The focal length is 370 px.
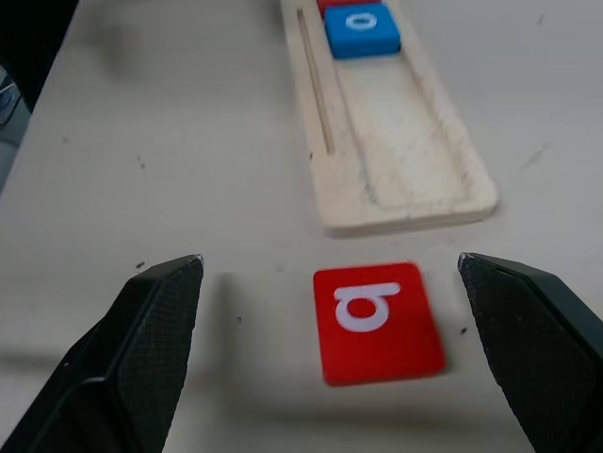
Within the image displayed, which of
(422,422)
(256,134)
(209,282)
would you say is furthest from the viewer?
(256,134)

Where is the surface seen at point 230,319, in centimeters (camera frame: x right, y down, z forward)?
(-1.9, 2.7, 10.7)

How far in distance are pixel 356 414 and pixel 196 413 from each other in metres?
0.040

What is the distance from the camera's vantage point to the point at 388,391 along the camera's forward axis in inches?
3.67

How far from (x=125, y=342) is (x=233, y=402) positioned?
4.4 cm

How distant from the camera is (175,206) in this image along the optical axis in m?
0.130

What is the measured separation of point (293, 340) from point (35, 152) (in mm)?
130

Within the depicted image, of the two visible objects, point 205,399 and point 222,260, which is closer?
point 205,399

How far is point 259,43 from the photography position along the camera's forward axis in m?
0.178

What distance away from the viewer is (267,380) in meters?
0.097

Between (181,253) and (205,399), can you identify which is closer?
(205,399)

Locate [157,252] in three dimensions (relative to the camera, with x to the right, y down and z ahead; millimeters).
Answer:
(-45, 9, 121)

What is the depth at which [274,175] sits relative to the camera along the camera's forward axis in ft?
0.441

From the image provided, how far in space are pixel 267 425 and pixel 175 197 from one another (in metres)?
0.080

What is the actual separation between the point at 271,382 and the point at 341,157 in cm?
7.9

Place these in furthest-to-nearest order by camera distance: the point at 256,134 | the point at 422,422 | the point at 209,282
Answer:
1. the point at 256,134
2. the point at 209,282
3. the point at 422,422

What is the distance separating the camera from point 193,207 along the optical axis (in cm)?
12.9

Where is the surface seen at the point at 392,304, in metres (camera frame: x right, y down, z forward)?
(0.027, 0.022, 0.105)

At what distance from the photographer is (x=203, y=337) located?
105 millimetres

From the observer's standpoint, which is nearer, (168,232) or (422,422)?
(422,422)

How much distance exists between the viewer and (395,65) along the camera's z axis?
0.530 ft

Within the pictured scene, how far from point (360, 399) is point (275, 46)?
155mm

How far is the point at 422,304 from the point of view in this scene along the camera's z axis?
0.104 meters
